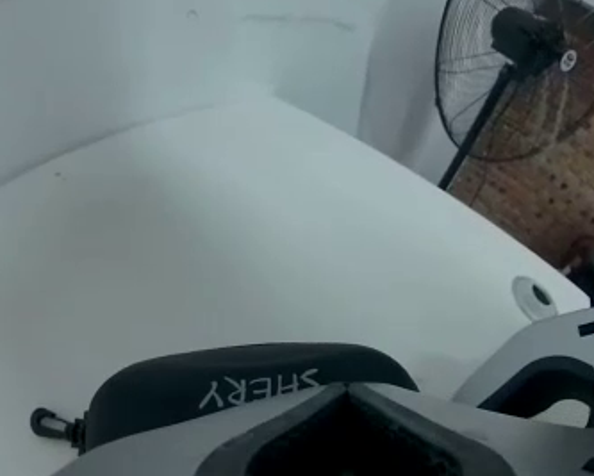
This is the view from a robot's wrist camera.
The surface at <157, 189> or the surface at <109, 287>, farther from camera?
surface at <157, 189>
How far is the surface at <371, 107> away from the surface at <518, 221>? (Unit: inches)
51.9
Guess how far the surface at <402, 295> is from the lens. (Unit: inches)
8.3
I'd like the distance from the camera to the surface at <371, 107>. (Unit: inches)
28.8
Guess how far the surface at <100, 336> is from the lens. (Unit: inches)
6.2
